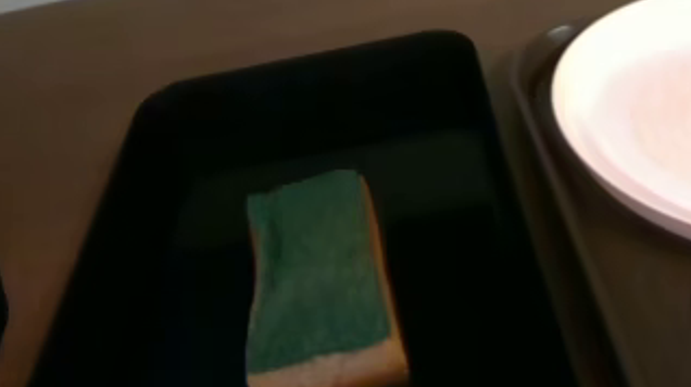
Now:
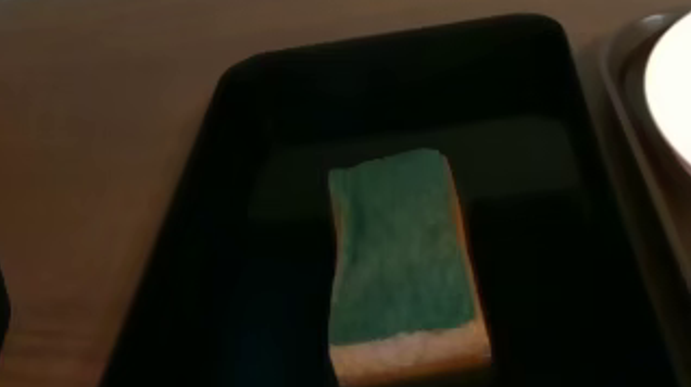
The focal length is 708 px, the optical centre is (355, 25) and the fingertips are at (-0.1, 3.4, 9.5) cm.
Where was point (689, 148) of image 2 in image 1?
[595, 154]
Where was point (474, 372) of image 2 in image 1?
out of view
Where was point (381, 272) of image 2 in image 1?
[298, 296]
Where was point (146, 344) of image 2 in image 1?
[59, 386]
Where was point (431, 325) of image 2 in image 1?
[347, 345]
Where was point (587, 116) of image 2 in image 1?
[496, 129]
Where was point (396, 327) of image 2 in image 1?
[312, 350]
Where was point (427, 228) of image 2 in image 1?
[343, 249]
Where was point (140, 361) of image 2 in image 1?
out of view
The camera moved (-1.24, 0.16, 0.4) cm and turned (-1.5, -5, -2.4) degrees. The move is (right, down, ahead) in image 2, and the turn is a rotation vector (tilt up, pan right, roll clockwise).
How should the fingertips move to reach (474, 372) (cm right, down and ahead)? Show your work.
Match in image 1: out of view, so can't triangulate
Estimated depth ≈ 24.9 cm
Right of the camera = (x − centre x) × depth / focal length = (474 − 355) × 24.9 / 708 = 4.2 cm
Down from the camera = (y − centre y) × depth / focal length = (372 − 25) × 24.9 / 708 = 12.2 cm
Offset = (right, down, depth) − fingertips = (4.2, 12.2, 24.9) − (-0.1, 3.4, 9.5) = (4.3, 8.8, 15.4) cm
Between the fingers? no
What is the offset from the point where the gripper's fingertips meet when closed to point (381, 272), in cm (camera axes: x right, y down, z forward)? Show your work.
Match in image 1: (298, 296)
Lens distortion: small
Corrected for the turn = (298, 296) rotated by (1.5, 5, 2.4) degrees = (349, 273)
Shift in x = 349 − 381 = -32 px
Pixels from centre = 349 − 355 = -6 px
Depth = (focal length × move right − pixels from centre × move ahead) / shift = (708 × (-1.24) − (-6) × 0.4) / (-32) = (-877.92 − (-2.4)) / (-32) = -875.52 / (-32) = 27.4 cm
Right of the camera = (x − centre x) × depth / focal length = (381 − 355) × 27.4 / 708 = 1.0 cm
Down from the camera = (y − centre y) × depth / focal length = (272 − 25) × 27.4 / 708 = 9.6 cm
Offset = (right, down, depth) − fingertips = (1.0, 9.6, 27.4) − (-0.1, 3.4, 9.5) = (1.1, 6.2, 17.9) cm
Between the fingers? no
